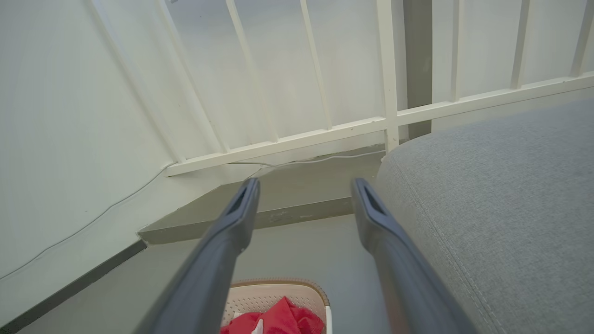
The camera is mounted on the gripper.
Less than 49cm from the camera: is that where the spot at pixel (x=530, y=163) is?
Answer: yes
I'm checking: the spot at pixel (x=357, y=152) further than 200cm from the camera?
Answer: no
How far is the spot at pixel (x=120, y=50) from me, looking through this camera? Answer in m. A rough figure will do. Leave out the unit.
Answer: 0.71
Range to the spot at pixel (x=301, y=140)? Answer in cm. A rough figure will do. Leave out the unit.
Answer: 80
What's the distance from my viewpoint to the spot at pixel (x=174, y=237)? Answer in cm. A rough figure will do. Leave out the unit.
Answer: 89
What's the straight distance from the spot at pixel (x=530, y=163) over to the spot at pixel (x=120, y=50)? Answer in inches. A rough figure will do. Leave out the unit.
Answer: 41
